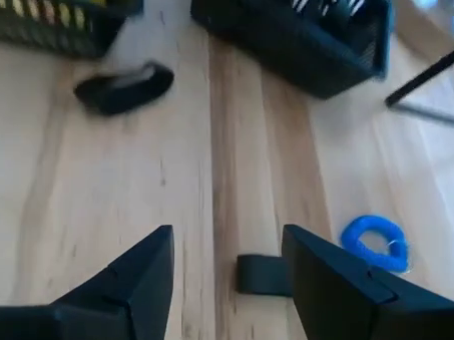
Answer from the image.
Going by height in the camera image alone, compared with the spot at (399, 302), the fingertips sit higher.
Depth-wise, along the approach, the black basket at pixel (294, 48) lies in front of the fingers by 6 inches.
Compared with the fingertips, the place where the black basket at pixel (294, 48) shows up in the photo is higher.
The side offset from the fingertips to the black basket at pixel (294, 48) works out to 2 inches right.
